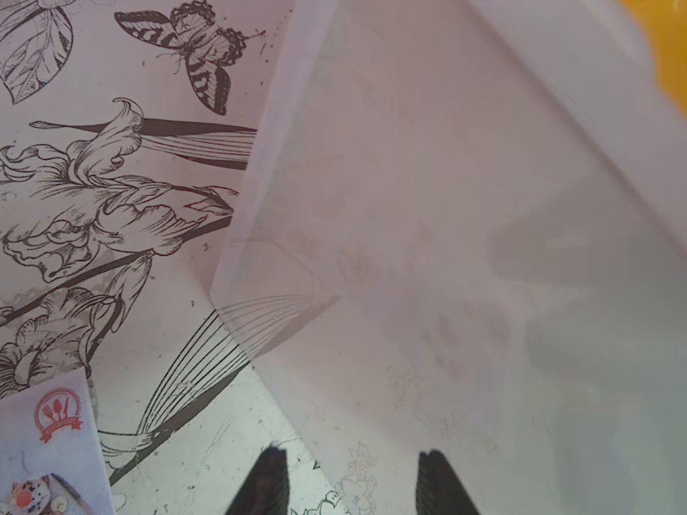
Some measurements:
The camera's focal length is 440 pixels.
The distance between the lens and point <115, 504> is 22 cm.
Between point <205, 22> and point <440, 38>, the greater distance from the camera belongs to point <205, 22>.
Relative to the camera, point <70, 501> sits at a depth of 22 cm.
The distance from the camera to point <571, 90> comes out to 6 cm.
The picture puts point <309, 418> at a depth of 22 cm.
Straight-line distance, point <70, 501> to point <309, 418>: 12 cm.
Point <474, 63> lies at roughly 7 cm from the camera.
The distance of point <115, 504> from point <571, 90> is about 25 cm.
